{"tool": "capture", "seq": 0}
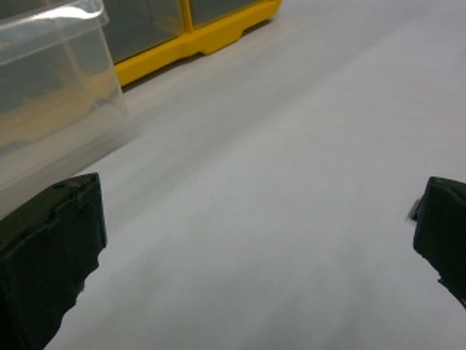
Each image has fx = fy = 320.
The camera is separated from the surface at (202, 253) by 16.9 centimetres.
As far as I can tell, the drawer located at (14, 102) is 16.7 centimetres from the camera.
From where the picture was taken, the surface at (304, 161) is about 21.4 centimetres away.
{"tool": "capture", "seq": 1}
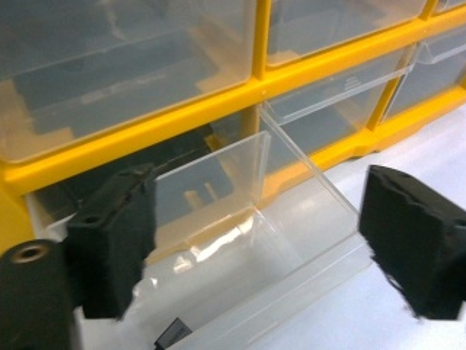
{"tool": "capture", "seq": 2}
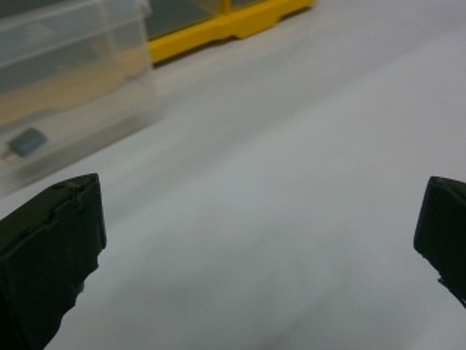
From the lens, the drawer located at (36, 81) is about 16.9 centimetres away.
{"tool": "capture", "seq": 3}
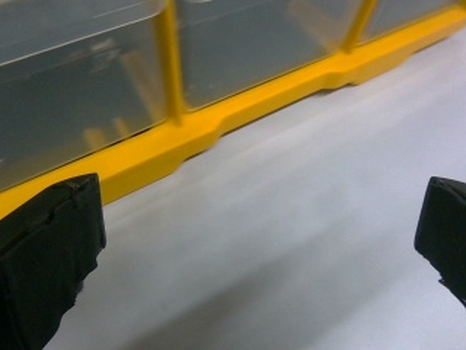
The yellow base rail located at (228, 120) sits 17.1 centimetres from the camera.
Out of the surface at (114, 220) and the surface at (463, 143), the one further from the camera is the surface at (463, 143).
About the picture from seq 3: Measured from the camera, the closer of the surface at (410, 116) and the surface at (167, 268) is the surface at (167, 268).
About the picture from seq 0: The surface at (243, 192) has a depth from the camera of 19.8 centimetres.
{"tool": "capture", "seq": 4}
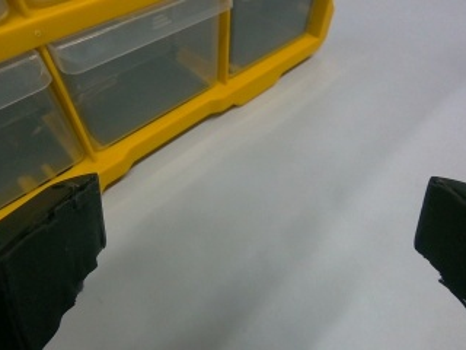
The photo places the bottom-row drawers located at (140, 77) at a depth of 19.7 centimetres.
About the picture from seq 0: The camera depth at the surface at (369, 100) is 26.1 centimetres.
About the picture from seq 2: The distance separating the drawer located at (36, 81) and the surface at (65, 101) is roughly 2.0 centimetres.
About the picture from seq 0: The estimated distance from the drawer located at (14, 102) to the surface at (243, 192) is 13.6 centimetres.
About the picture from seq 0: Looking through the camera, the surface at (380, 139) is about 22.5 centimetres away.
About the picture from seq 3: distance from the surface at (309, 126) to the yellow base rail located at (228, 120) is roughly 5.9 centimetres
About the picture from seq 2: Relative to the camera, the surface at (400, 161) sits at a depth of 22.4 centimetres.
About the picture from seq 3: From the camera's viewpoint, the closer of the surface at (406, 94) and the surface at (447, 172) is the surface at (447, 172).
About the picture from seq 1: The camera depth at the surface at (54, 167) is 12.8 centimetres.
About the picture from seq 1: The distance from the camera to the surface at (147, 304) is 20.6 centimetres.
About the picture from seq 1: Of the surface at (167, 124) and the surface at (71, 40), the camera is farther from the surface at (167, 124).
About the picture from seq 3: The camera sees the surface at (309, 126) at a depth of 20.1 centimetres.
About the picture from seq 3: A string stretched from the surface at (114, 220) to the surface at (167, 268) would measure 3.7 centimetres.
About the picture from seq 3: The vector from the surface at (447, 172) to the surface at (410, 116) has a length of 4.5 centimetres.
